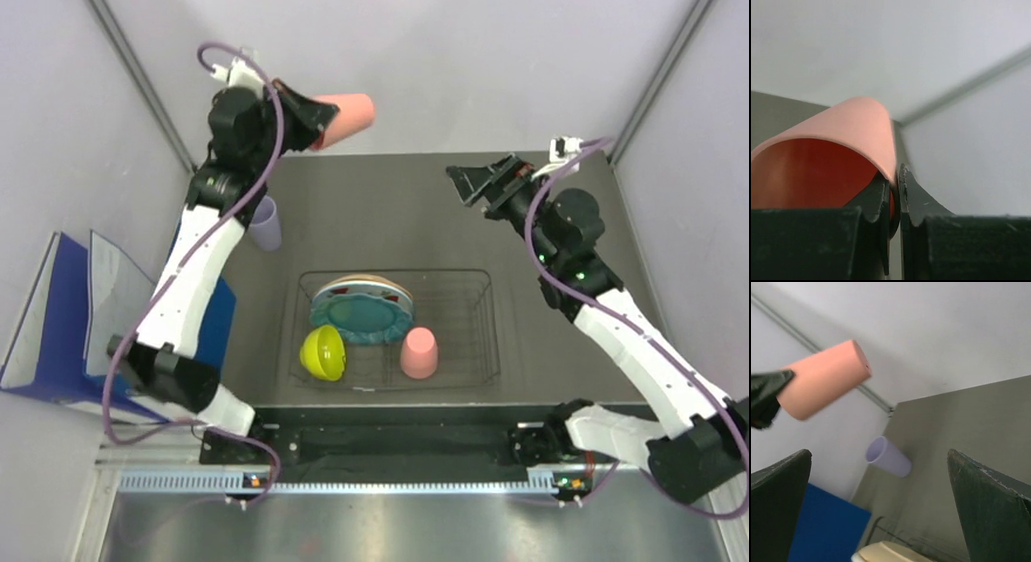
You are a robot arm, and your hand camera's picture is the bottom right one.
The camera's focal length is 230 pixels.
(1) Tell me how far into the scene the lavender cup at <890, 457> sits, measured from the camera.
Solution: 63.4 centimeters.
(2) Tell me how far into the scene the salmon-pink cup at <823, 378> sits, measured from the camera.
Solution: 31.4 centimeters.
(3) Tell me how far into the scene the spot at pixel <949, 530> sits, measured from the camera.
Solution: 49.7 centimeters.
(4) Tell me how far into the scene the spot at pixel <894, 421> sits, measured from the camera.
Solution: 91.3 centimeters.
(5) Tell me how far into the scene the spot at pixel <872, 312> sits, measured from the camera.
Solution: 61.1 centimeters.
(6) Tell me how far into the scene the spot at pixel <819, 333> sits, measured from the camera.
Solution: 78.0 centimeters.
